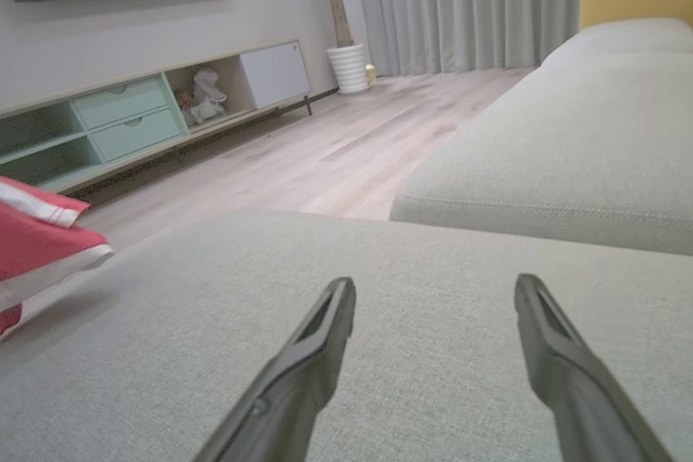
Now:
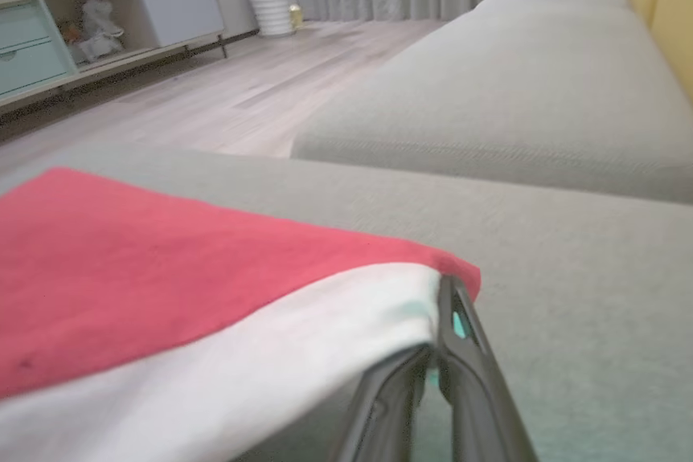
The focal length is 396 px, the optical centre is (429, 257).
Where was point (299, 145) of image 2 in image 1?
[399, 206]
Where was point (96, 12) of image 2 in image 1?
[205, 81]
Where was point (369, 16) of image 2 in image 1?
[437, 69]
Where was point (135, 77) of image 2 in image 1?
[234, 135]
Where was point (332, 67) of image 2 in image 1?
[405, 120]
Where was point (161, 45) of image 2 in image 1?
[258, 107]
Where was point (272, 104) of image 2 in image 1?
[353, 157]
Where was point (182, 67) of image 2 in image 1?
[274, 124]
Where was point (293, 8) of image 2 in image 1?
[369, 67]
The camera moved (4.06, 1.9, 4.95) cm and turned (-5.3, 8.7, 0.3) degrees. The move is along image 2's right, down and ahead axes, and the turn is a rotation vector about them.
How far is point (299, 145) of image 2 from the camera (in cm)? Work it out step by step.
Match in image 1: (399, 206)
Lens distortion: small
Without the rotation = (399, 206) rotated by (5.3, -8.7, -0.3) degrees = (336, 167)
Parallax in x = 336 - 299 = 37 px
Pixels from centre = 336 - 429 = -93 px
Depth = (focal length * move right - pixels from centre * move ahead) / parallax = (396 * 4.06 - (-93) * 4.95) / 37 = (1607.76 - (-460.35)) / 37 = 2068.11 / 37 = 55.9 cm
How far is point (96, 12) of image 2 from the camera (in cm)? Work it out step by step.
Match in image 1: (205, 81)
Lens distortion: too large to triangulate
Depth: about 196.2 cm
